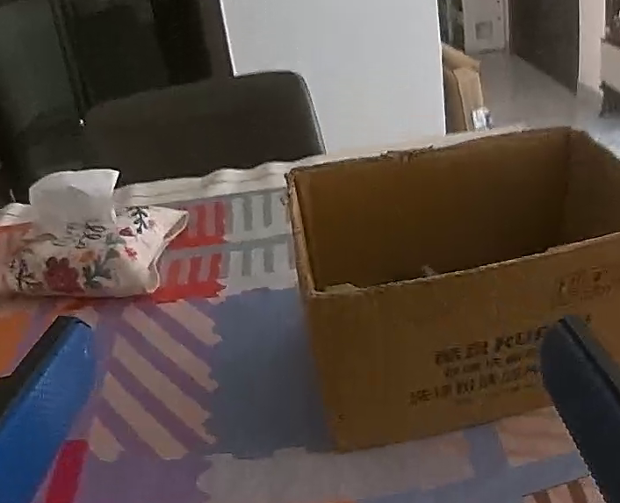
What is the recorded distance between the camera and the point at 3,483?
76 mm

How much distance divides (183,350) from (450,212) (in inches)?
10.26

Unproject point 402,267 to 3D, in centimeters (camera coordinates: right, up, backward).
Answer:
(7.7, -1.4, -44.7)

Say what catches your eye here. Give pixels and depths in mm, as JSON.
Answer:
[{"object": "floral tissue pouch", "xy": [91, 250], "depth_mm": 525}, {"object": "open cardboard box", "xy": [486, 281], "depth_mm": 275}]

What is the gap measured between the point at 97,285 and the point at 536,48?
3.344 m

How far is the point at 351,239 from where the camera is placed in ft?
1.398

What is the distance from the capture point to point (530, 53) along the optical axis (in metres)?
3.172

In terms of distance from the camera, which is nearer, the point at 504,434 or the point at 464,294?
the point at 464,294

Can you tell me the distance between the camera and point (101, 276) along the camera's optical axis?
0.519 metres

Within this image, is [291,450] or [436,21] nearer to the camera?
[291,450]

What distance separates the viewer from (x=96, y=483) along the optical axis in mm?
359

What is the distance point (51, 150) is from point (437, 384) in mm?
1668

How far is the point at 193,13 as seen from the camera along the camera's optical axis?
1396 mm

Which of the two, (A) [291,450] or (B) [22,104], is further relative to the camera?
(B) [22,104]

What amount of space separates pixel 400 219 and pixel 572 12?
2.844 m

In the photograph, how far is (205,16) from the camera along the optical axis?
1330 mm

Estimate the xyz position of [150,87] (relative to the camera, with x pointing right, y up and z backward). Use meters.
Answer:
(-0.491, 0.490, -1.546)

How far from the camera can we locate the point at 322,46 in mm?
1412
